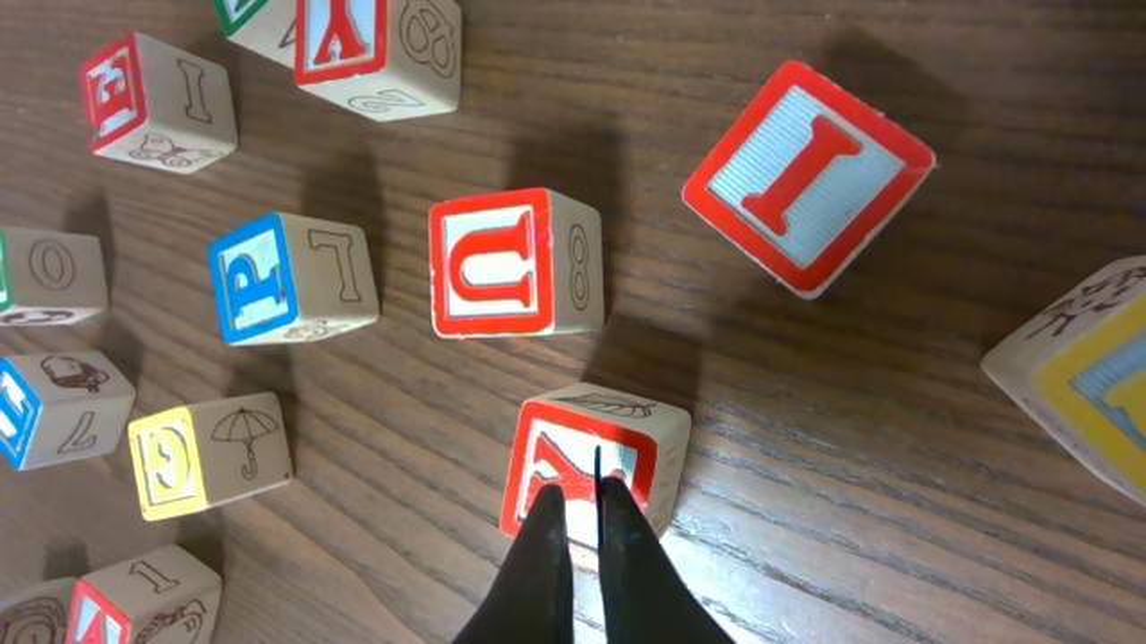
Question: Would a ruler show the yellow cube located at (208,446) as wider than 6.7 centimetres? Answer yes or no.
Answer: no

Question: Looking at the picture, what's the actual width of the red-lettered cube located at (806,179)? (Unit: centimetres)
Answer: 3.0

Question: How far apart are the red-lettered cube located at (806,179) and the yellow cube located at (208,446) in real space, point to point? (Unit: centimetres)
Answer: 17.0

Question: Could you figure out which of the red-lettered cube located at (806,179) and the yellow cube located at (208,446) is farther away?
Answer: yellow cube

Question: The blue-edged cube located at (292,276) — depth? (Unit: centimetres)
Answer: 14.7

